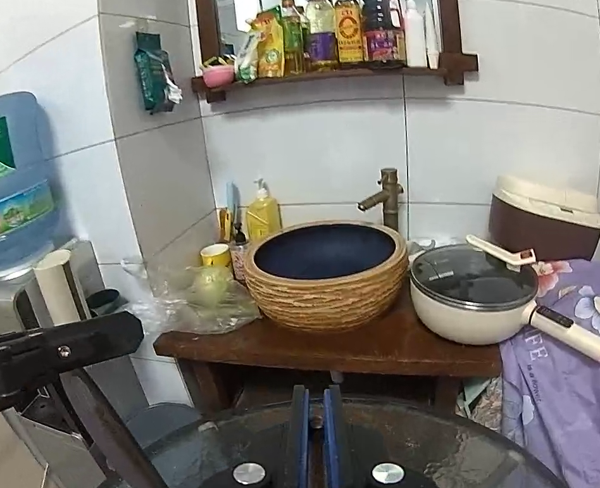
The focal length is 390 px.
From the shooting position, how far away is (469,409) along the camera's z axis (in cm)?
74.6

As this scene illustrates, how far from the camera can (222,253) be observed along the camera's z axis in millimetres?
1107

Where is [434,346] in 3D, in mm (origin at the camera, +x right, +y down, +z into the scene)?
(282, 209, 758)

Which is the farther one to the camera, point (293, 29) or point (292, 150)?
point (292, 150)

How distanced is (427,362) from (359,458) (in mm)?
702

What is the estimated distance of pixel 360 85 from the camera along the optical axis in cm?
100.3

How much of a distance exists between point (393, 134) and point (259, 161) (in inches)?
15.68

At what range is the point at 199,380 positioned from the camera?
0.931 meters

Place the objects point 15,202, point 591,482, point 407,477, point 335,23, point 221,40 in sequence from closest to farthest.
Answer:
point 407,477, point 591,482, point 15,202, point 335,23, point 221,40

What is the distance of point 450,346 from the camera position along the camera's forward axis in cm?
74.9

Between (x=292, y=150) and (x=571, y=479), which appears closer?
(x=571, y=479)

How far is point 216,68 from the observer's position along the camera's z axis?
97.0 cm

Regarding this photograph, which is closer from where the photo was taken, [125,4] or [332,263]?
[125,4]

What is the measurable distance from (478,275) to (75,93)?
38.99 inches

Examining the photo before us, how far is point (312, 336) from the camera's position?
843 mm

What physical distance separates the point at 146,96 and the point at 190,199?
349 millimetres

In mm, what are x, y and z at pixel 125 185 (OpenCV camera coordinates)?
(-396, -141, 818)

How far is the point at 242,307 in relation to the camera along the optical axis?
917 millimetres

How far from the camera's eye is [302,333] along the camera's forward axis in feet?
2.804

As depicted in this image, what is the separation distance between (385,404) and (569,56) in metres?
1.036

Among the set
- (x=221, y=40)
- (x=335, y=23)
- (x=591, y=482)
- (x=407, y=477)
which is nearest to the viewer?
(x=407, y=477)

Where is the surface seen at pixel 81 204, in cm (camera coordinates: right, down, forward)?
(-54.3, -11.3, 86.3)

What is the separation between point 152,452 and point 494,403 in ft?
2.255
